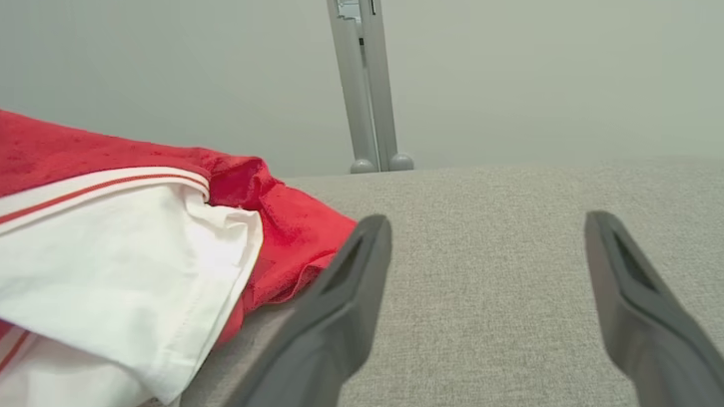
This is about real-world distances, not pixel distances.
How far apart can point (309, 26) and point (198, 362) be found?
20.96 inches

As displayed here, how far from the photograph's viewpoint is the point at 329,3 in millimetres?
669

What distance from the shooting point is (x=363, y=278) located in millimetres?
94

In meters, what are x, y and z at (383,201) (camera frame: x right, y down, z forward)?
(0.019, -0.002, 0.420)

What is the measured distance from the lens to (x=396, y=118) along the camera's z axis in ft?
2.45

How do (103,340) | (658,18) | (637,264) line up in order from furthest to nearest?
(658,18) > (103,340) > (637,264)

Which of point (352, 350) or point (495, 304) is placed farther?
point (495, 304)

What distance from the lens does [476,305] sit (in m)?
0.29

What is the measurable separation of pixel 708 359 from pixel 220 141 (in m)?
0.77

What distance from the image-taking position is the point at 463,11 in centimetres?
65.7

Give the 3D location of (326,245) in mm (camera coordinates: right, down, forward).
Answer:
(-22, 27, 330)

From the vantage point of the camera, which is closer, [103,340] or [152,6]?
[103,340]

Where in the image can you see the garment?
(30,259)

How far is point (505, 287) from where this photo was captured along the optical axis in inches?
11.82

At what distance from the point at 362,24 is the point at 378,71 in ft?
0.22

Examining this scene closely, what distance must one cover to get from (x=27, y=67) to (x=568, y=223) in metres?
0.74

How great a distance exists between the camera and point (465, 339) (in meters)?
0.27

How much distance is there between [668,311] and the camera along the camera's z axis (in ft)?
0.24
